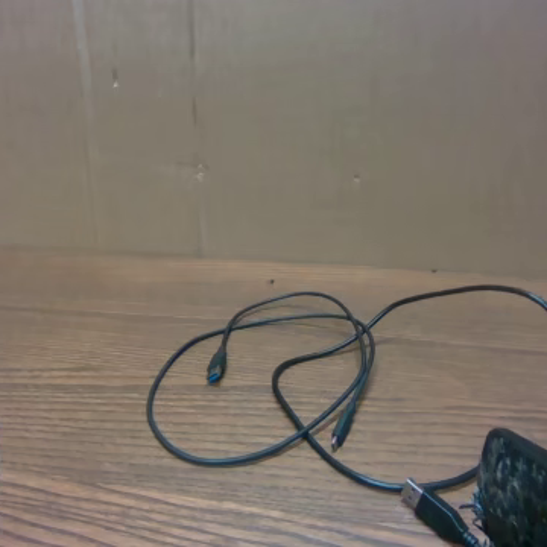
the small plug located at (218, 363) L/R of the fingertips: Left.
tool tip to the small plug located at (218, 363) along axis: 28 centimeters.
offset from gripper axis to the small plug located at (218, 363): Left: 2 centimeters, down: 18 centimeters.
